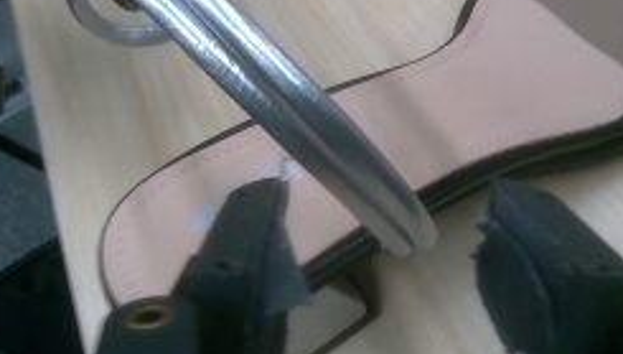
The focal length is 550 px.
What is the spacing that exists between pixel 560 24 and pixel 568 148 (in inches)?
2.29

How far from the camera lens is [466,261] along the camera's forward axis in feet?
0.538

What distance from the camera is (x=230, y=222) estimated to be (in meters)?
0.089

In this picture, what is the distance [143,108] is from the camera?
0.766ft

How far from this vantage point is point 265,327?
0.251 feet

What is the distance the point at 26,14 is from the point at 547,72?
25.6 centimetres

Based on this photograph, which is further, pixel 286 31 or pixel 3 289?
pixel 3 289

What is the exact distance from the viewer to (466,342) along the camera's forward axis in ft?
0.501

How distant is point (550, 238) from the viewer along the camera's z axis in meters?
0.080

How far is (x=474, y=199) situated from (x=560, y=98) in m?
0.046

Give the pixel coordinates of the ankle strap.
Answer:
(306,118)

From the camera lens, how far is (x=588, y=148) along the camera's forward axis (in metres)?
0.164

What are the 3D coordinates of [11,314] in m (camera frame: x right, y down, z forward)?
(-0.171, 0.079, 0.321)

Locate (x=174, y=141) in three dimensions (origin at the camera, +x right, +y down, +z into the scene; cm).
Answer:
(-5.4, -1.4, 22.0)

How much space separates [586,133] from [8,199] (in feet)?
3.077

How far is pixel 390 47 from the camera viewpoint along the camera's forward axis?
213 mm

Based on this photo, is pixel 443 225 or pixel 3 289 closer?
pixel 443 225

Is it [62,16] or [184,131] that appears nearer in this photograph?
[184,131]
